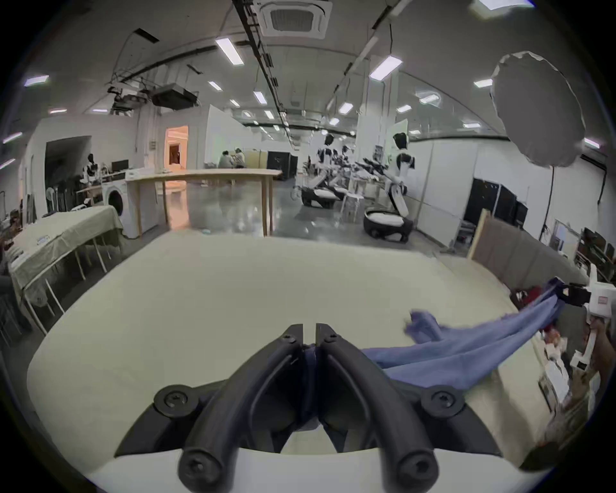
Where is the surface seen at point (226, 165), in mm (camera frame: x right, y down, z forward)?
(-2800, -2822, 5495)

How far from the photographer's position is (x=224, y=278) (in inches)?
22.72

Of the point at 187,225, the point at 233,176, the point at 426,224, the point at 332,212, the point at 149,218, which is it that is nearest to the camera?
the point at 233,176

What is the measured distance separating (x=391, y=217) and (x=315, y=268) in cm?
202.7

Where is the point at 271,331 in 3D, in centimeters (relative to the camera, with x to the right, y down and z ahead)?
(-9.0, 20.4, 40.9)

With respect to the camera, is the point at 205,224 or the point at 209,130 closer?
the point at 205,224

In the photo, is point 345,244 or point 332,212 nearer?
point 345,244

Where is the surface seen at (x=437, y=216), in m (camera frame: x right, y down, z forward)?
(2.161, -0.509, 2.534)

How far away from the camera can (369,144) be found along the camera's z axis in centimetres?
489.9

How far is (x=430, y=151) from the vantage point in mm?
2542

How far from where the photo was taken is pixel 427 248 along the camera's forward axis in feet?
7.632

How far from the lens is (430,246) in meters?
2.446

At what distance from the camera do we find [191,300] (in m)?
0.453

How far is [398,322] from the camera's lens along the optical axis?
0.465 m

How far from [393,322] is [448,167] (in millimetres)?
3053

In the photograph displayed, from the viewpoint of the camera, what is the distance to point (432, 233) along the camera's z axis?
264.3 cm

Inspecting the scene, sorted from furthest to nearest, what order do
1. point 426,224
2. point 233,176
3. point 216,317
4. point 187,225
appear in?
point 426,224, point 187,225, point 233,176, point 216,317

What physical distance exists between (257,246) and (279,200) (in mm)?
3501

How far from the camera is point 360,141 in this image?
493.3 cm

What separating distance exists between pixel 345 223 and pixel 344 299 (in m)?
2.519

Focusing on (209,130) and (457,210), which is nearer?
(457,210)

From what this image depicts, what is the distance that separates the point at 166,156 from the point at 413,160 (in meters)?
7.965

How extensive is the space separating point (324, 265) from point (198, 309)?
19.48 inches
